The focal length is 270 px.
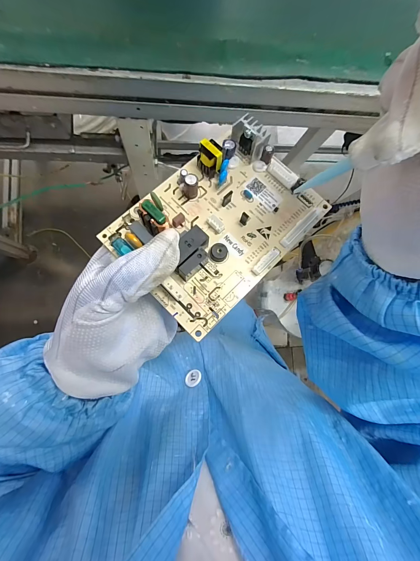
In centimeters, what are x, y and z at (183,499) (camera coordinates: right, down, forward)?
(-1.7, 14.2, 17.3)

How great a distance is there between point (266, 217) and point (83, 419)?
19.4 cm

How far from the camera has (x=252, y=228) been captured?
19.1 centimetres

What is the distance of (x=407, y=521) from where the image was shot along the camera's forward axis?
16.5 centimetres

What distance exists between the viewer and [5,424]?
162 millimetres

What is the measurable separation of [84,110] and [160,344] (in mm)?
307

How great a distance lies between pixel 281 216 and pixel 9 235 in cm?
95.3

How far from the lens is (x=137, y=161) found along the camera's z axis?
40.3 centimetres

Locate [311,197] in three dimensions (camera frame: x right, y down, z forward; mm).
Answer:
(77, -62, 200)

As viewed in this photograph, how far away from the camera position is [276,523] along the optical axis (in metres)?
0.160

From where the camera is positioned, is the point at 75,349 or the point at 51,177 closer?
the point at 75,349

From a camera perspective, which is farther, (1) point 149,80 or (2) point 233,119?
(2) point 233,119

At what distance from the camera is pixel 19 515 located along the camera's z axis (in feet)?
0.551

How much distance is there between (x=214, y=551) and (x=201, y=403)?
101 mm

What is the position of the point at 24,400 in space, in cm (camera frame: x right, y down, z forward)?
(-11.7, 7.6, 16.8)

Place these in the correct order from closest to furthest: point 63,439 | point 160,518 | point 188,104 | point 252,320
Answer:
point 160,518 < point 63,439 < point 188,104 < point 252,320

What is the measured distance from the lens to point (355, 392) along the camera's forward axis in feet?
0.696

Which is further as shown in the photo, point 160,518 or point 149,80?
point 149,80

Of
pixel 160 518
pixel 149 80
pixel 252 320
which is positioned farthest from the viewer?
pixel 252 320

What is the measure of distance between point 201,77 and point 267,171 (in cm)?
16.2

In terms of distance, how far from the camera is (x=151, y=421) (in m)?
0.239

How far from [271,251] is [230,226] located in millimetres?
34

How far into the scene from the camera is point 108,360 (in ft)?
0.552
